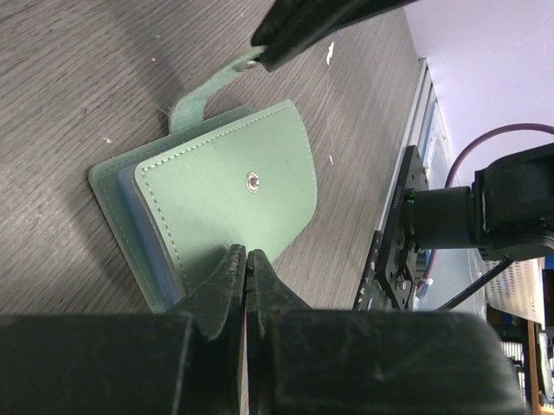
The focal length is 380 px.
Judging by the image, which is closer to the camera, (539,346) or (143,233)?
(143,233)

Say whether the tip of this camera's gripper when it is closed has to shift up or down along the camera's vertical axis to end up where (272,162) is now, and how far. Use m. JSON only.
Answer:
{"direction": "up", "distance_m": 0.039}

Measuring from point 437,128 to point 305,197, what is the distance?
0.49 metres

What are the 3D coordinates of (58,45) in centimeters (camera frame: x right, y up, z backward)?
(-7.5, 5.5, -12.2)

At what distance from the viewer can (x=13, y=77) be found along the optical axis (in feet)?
0.36

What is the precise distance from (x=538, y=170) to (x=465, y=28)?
320mm

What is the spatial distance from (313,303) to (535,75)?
20.84 inches

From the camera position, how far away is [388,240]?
35.9 centimetres

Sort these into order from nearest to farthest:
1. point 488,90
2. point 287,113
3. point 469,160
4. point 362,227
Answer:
point 287,113
point 362,227
point 488,90
point 469,160

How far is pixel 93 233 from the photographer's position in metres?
0.13

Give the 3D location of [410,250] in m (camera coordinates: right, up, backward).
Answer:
(0.135, -0.043, -0.389)

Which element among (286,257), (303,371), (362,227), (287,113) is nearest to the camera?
(303,371)

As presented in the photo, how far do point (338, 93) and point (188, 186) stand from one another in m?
0.22

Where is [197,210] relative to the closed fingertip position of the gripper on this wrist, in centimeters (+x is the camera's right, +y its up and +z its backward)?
(-1.5, 1.8, 1.6)

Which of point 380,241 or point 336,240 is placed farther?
point 380,241

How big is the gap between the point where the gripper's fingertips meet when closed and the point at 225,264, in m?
0.03

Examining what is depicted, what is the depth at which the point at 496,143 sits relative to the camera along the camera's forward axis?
2.126ft

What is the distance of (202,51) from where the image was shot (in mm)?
181

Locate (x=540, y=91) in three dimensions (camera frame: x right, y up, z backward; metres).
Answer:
(0.384, 0.170, -0.572)

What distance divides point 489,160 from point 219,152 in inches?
26.02

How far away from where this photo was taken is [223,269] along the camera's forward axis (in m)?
0.12

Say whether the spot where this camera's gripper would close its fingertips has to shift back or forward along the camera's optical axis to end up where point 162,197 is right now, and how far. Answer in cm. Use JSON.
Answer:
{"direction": "back", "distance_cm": 2.7}

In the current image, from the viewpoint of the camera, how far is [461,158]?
448 mm

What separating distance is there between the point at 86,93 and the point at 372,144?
0.941 feet

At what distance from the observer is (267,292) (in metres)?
0.10

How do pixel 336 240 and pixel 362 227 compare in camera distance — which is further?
pixel 362 227

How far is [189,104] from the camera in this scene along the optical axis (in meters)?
0.16
